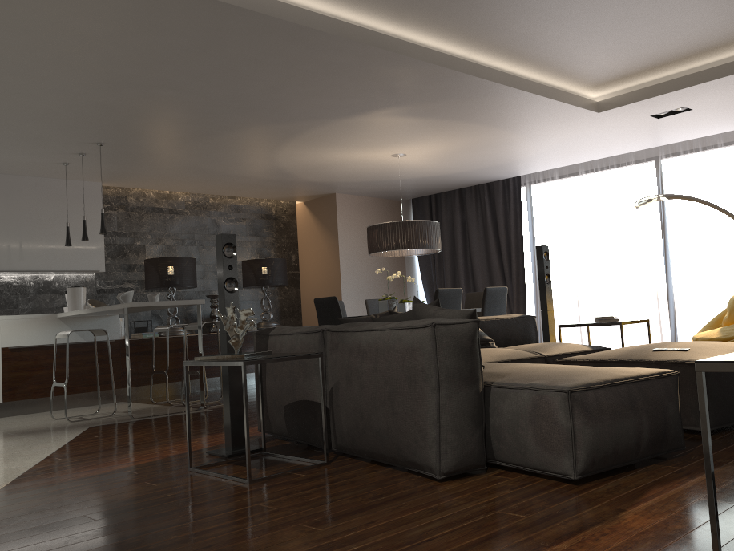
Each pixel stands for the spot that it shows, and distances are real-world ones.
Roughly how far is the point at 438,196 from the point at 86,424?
6120mm

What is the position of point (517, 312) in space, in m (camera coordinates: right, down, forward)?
(2.09, 0.51, 9.64)

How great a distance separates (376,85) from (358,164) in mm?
2747

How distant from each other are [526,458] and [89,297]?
6906mm

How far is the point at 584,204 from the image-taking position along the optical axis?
904 centimetres

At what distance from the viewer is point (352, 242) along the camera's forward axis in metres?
10.0

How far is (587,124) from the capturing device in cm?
680

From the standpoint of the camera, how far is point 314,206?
1025 centimetres

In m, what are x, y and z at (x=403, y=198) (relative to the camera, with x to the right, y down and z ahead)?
(0.56, -1.16, 10.59)

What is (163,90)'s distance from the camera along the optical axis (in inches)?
212

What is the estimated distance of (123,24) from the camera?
4222mm

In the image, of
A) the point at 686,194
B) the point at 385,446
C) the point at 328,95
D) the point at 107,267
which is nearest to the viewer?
the point at 385,446

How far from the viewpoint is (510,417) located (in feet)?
9.84

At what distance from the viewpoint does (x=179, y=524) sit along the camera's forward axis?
8.95ft

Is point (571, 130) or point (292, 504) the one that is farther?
point (571, 130)

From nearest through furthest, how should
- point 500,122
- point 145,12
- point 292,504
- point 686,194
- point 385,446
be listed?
point 292,504
point 385,446
point 145,12
point 500,122
point 686,194

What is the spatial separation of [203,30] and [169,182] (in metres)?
4.55

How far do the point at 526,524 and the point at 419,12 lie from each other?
3.42m

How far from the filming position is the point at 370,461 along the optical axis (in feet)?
11.7

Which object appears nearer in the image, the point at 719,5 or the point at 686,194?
the point at 719,5

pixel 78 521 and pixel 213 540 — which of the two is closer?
pixel 213 540

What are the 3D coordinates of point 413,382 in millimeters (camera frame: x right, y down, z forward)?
(208, 469, 3104)

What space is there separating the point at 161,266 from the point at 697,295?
637 cm
